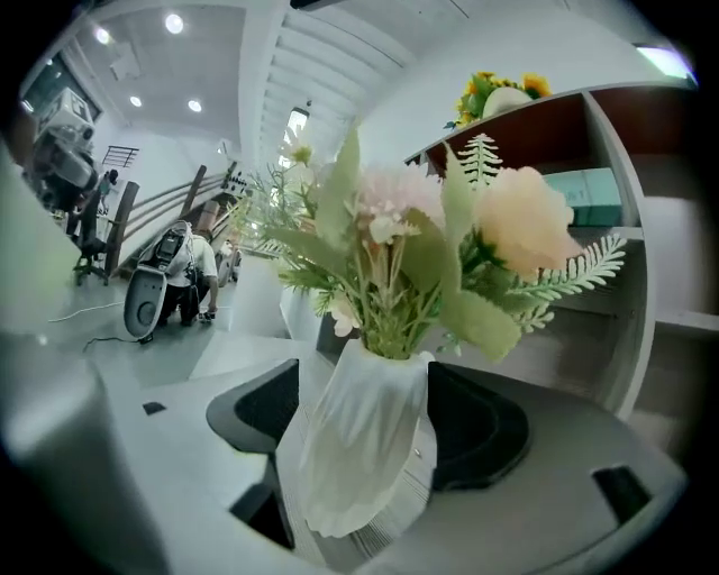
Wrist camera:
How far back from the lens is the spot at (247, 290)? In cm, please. It's about 85 centimeters away.
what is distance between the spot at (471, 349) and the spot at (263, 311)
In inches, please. Just about 40 inches.
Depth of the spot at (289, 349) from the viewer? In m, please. Somewhere near 0.50 meters.
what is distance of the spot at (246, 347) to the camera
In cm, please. The spot at (246, 347) sits about 41 centimeters away.
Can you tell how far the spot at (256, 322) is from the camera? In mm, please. Maybe 914 millimeters.
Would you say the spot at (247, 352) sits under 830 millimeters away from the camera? Yes.
